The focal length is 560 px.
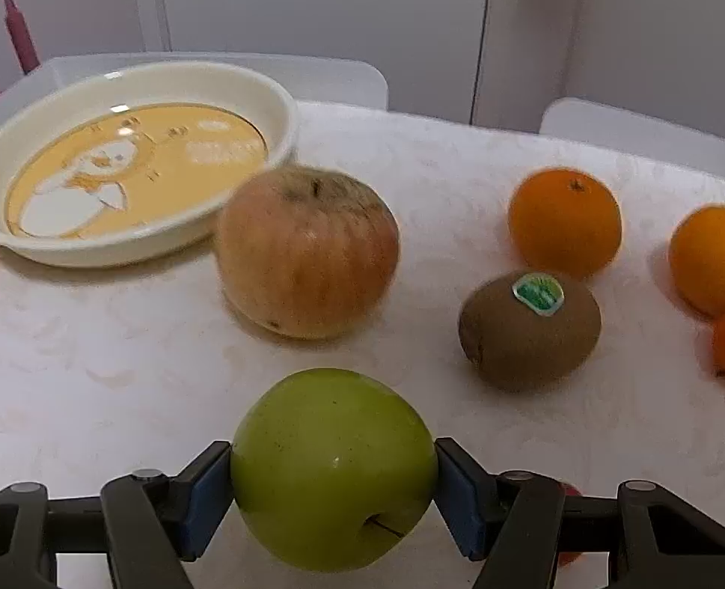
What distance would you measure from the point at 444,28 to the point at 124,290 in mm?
1079

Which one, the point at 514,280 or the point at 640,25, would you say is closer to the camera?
the point at 514,280

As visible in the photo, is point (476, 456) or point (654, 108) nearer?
point (476, 456)

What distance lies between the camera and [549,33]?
1.06 m

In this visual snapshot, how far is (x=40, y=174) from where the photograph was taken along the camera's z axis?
30.4 cm

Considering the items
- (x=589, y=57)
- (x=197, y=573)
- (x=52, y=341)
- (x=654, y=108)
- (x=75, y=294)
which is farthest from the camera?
(x=589, y=57)

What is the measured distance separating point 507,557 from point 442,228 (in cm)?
22.5

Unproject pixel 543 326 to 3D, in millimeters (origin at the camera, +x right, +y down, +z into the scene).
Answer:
(67, 11, 198)

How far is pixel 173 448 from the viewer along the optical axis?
193 mm

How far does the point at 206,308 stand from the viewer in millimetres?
241

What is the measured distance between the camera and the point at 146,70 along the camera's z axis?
1.150 feet

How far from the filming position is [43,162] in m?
0.31

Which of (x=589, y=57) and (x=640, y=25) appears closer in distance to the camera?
(x=640, y=25)

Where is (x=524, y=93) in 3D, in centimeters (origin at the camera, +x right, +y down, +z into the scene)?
(37.2, -46.3, 118.7)

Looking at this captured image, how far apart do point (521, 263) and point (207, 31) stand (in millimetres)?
1211

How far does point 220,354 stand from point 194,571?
0.300 ft

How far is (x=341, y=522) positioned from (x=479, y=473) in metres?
0.03

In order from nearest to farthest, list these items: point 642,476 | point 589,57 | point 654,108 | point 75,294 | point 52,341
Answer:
point 642,476, point 52,341, point 75,294, point 654,108, point 589,57

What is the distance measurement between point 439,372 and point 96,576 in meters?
0.15

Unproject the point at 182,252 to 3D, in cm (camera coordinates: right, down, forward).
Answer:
(-8.9, -2.1, 26.5)

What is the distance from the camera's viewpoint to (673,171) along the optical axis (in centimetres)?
33.7

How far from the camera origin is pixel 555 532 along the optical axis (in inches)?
3.14

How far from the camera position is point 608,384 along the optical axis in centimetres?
22.2
